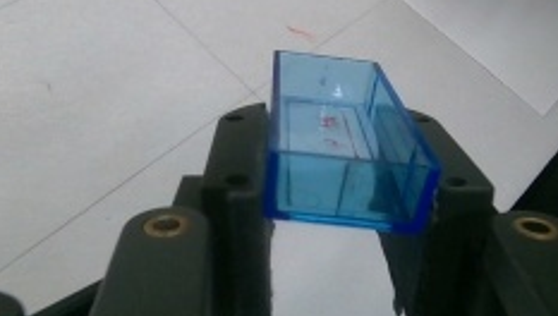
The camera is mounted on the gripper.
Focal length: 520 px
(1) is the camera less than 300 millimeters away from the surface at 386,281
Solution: yes
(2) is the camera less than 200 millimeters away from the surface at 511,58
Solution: no
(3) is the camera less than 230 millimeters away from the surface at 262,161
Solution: yes
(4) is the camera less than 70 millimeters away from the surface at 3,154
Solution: no
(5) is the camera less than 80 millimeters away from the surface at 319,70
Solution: no
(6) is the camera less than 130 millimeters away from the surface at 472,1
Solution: no
